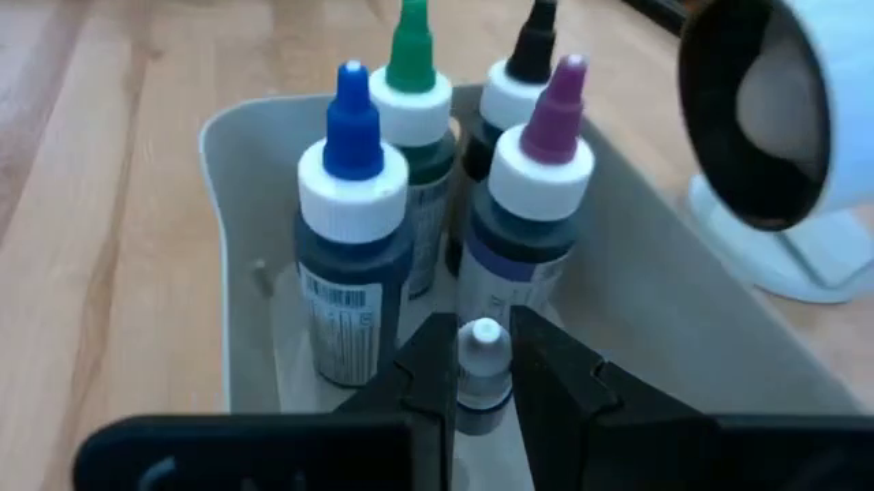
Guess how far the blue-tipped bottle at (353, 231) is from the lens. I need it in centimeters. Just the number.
10.6
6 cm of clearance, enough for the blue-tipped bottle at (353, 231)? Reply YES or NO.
YES
